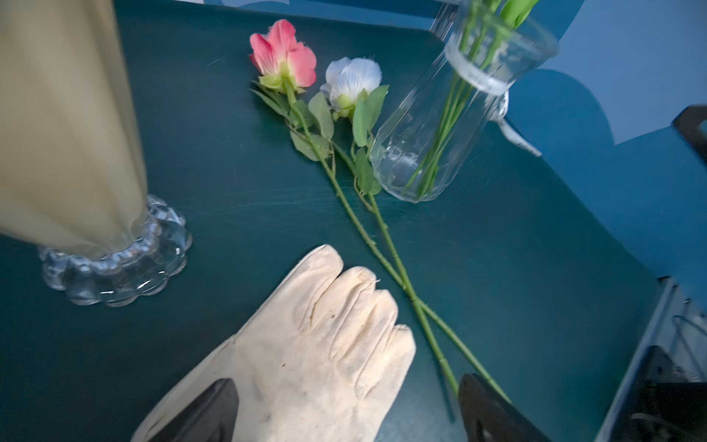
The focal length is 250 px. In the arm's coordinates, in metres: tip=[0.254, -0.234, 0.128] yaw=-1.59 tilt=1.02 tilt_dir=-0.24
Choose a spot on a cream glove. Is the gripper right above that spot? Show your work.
Cream glove: at (315, 361)
Spot straight below the gripper: (301, 381)
Offset right in the image ~ 0.010 m
Offset up in the image ~ 0.013 m
Image right, in the arm's axes = (cos(yaw), sin(yaw)) = (cos(-1.59), sin(-1.59)) = (-0.019, -1.000)
Image up, in the arm's axes = (-sin(yaw), cos(yaw)) = (1.000, -0.019)
Move = offset right * image right + offset up * image up = 0.010 * (-0.019, -1.000) + 0.013 * (1.000, -0.019) = (0.013, -0.010) m
Target = tip + move = (0.254, -0.234) + (0.013, -0.010) = (0.267, -0.244) m
Length of the move = sqrt(0.013**2 + (-0.010)**2) = 0.016 m
Lined up (within 0.02 m)? 0.016 < 0.02, so yes
